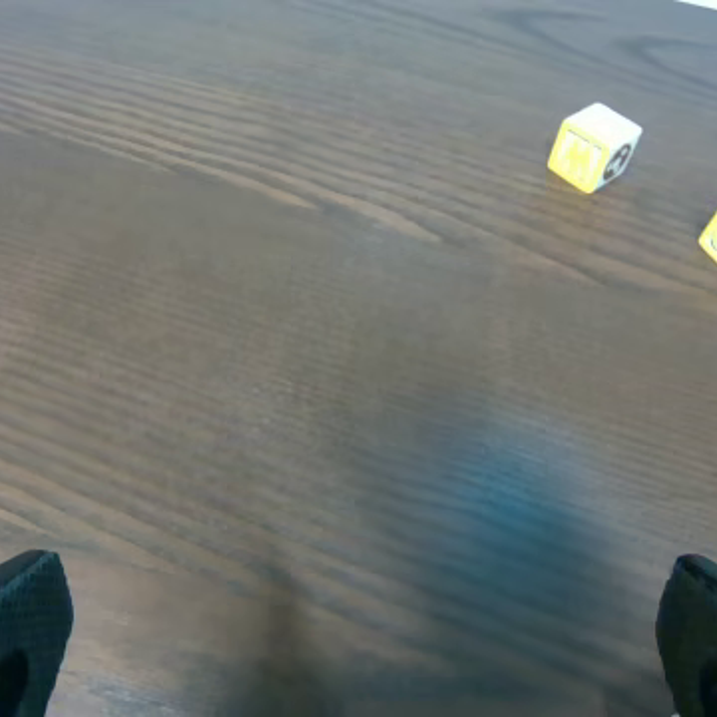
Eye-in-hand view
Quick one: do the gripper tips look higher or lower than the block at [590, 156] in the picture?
lower
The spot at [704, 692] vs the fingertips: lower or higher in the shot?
lower
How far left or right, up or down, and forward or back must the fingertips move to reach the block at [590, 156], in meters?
0.12 to the right, then 0.02 up, then 0.27 forward
